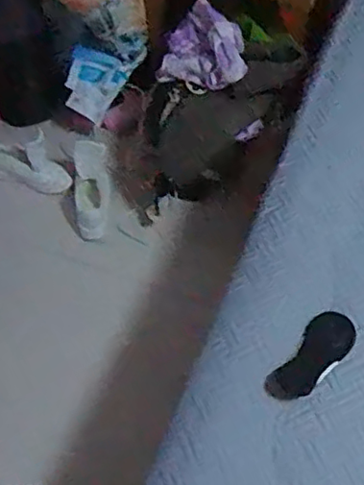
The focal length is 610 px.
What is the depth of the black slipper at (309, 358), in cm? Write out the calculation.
Edge pixels: (345, 315), (279, 400)
Actual size across the view ≈ 18.3 cm
Size in the image = sqrt((345 - 279)^2 + (400 - 315)^2) = 108 px
Depth = focal length * actual size / size in the image = 610 * 18.3 / 108 = 103.4 cm
